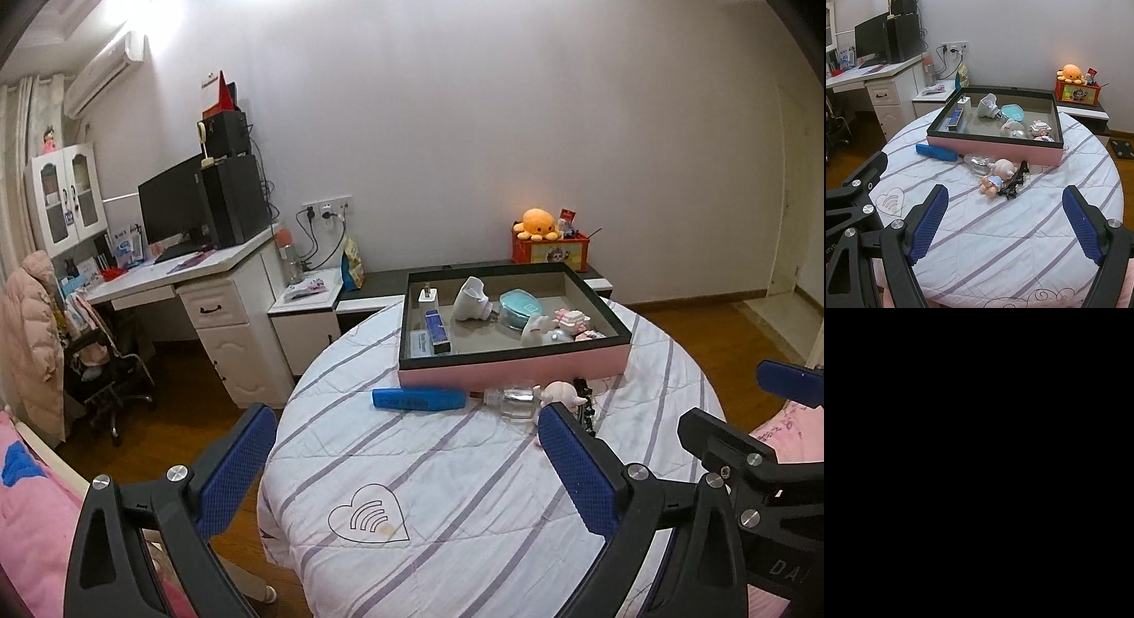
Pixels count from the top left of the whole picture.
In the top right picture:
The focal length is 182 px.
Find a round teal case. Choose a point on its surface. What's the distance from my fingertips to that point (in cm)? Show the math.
Where the fingertips would meet: at (1005, 190), depth ≈ 12.9 cm
Round teal case: at (1013, 112), depth ≈ 45.3 cm
Ahead = object depth - fingertip depth = 45.3 - 12.9 = 32.4 cm
Right of the fingertips ≈ 2.2 cm
Down from the fingertips ≈ -10.8 cm
Distance = √(ahead² + right² + down²) = √(32.4² + 2.2² + (-10.8)²) = 34.2 cm
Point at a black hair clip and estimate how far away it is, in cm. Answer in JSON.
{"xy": [1017, 180], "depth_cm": 32.1}
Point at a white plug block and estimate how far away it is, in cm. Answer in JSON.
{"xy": [964, 100], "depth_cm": 47.1}
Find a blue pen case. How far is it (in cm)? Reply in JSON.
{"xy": [935, 152], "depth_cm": 36.4}
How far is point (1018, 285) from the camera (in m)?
0.18
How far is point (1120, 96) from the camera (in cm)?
138.2
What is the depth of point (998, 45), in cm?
129.7
